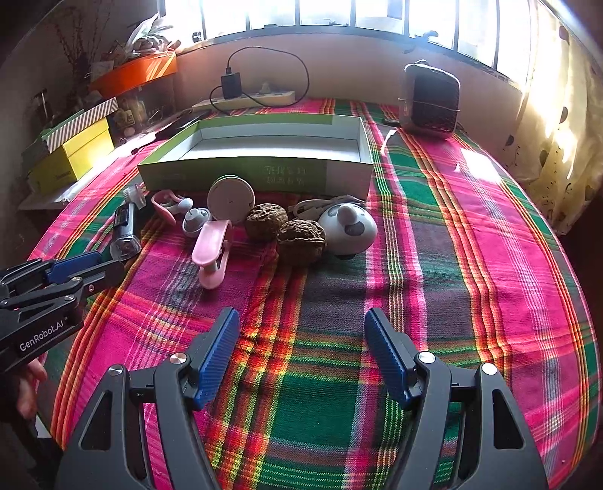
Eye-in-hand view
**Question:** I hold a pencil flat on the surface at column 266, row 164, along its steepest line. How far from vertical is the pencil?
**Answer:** 1°

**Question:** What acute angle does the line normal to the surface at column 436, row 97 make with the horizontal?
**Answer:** 9°

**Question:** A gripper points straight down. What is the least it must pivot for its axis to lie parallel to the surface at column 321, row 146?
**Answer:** 89°

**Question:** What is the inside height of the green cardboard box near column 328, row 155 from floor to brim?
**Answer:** 3 cm

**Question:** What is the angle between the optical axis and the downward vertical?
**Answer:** 43°

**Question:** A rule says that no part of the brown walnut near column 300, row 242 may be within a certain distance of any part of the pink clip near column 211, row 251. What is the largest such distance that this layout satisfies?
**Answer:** 3 cm

